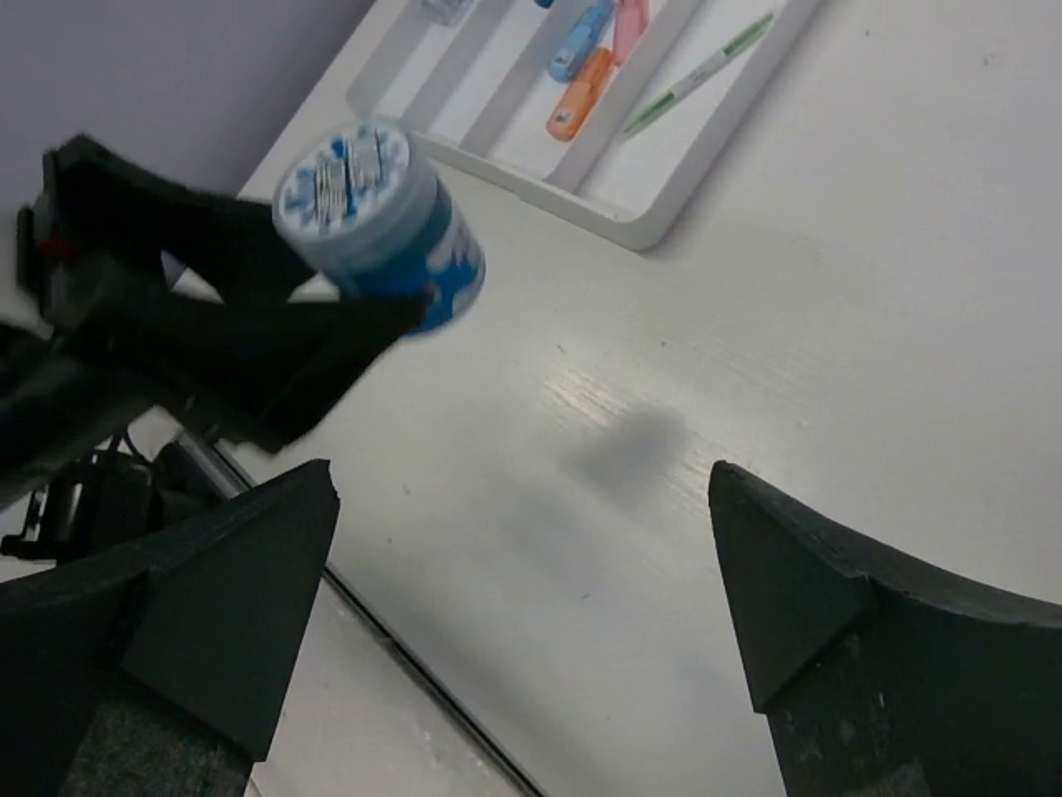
Find which of the white divided tray and the bottle at 362,206 lies farther from the camera. -> the white divided tray
the bottle at 362,206 how wide -> roughly 0.059 m
What is the length of the bottle at 362,206 at its widest or tallest, whichever is longer? -> roughly 0.091 m
